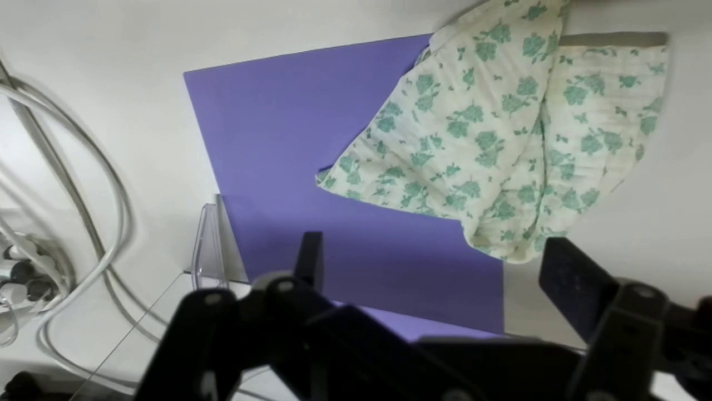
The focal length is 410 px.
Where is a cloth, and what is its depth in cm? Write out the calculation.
Pixel: (478, 122)
Edges: (403, 75), (633, 166)
Apparent span = √((633 - 403)² + (166 - 75)²) = 247 px
Real span ≈ 16.8 cm
Depth = focal length × real span / apparent span = 410 × 16.8 / 247 = 27.9 cm
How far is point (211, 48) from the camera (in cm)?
33.7
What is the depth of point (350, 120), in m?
0.341
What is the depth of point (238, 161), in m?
0.377
